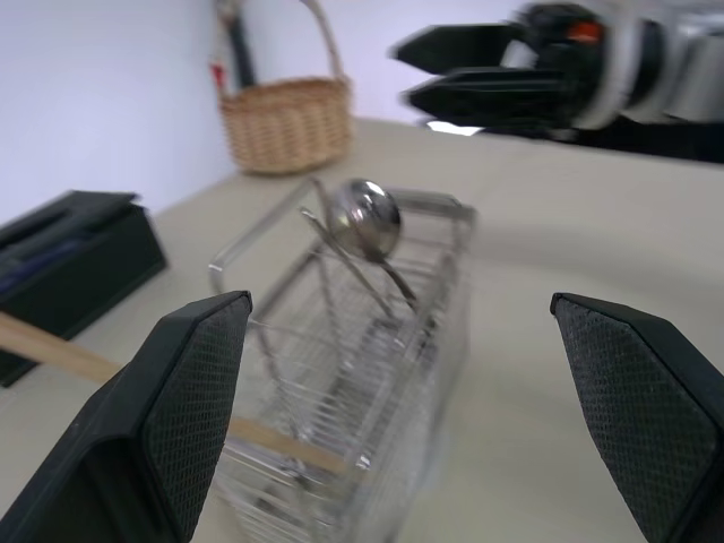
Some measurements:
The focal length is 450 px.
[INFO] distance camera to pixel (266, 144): 63.3 centimeters
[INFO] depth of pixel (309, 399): 31.6 centimeters
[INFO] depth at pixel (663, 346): 7.0 centimeters
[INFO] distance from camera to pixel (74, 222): 44.1 centimeters
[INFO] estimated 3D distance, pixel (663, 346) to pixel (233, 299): 7.9 centimeters
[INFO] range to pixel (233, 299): 9.6 centimeters
